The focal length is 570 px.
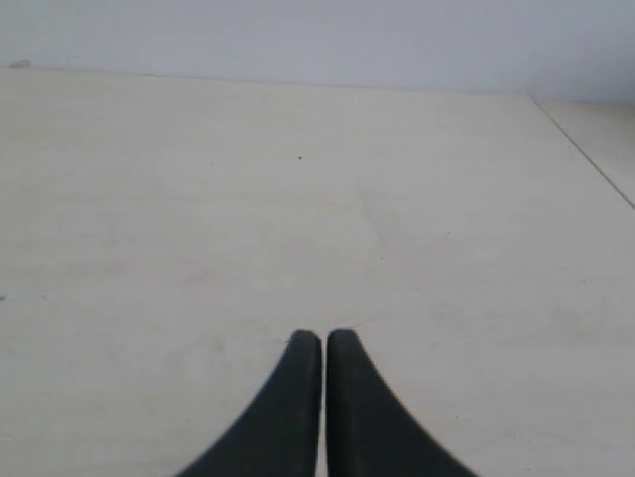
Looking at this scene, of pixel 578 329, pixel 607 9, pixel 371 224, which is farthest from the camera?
pixel 607 9

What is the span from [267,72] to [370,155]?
19.2 centimetres

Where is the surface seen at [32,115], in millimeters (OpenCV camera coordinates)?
(-264, -115, 538)

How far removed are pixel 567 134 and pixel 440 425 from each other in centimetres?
43.3

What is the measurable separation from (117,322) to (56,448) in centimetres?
8.2

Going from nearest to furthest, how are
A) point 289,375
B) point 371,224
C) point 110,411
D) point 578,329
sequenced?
point 289,375, point 110,411, point 578,329, point 371,224

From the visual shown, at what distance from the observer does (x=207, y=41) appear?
623 mm

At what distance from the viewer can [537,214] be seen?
47.6cm

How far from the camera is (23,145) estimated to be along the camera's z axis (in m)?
0.492

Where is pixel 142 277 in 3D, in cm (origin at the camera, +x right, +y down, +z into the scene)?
(-11.2, 2.5, 37.3)

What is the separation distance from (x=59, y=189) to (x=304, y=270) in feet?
0.673

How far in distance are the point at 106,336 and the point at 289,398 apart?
0.888 feet

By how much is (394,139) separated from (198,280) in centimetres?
27.8

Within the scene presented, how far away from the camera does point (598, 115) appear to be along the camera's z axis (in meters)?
0.670

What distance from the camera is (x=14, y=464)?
268 mm

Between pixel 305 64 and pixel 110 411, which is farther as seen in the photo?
pixel 305 64

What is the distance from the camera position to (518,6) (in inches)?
24.32

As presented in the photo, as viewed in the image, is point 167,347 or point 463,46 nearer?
point 167,347

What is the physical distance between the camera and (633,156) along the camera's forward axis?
58.6 centimetres

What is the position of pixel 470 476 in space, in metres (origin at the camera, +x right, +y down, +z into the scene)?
(0.018, 0.028, 0.069)

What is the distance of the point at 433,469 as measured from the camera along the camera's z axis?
0.229 ft

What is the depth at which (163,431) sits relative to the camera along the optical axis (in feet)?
0.942

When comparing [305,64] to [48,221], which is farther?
[305,64]
